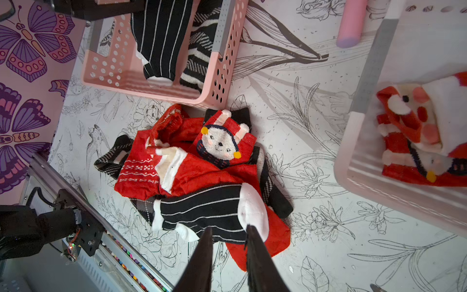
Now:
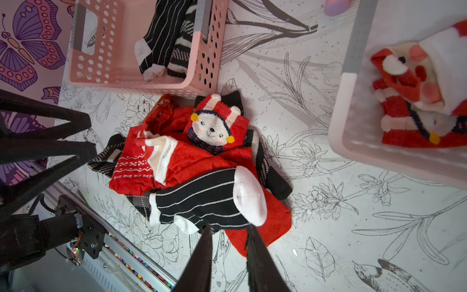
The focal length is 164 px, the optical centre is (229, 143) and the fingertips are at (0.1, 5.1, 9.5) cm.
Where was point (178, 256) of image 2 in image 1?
[176, 262]
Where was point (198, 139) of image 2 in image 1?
[206, 152]
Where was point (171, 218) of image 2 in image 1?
[174, 226]
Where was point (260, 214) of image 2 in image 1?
[262, 231]
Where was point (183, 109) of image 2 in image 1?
[192, 120]
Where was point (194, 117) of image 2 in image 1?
[204, 131]
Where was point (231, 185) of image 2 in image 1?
[236, 201]
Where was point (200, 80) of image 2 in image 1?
[212, 96]
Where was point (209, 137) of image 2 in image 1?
[217, 151]
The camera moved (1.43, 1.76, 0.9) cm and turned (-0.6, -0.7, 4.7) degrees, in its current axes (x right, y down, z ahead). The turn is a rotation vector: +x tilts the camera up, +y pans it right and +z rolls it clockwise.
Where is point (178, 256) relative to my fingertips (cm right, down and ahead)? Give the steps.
Same point in image 1: (176, 262)
Lens distortion: small, but non-square pixels can throw off triangulation
Depth by eye ≈ 29.9 cm
Right of the camera ≈ -9.2 cm
Down from the camera ≈ 19.3 cm
From the fingertips = (right, down, depth) - fingertips = (-9.2, 19.3, 29.9) - (0.1, 5.1, 9.5) = (-9.3, 14.2, 20.4) cm
Between the fingers? no
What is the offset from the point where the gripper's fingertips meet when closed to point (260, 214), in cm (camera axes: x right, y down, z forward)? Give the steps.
Same point in image 1: (262, 231)
Lens distortion: small, but non-square pixels can throw off triangulation
Depth by eye ≈ 18.3 cm
Right of the camera ≈ 3.5 cm
Down from the camera ≈ 7.4 cm
From the fingertips = (right, down, depth) - fingertips = (3.5, 7.4, 18.3) - (0.1, 5.1, 9.5) = (3.4, 2.3, 8.8) cm
Between the fingers? no
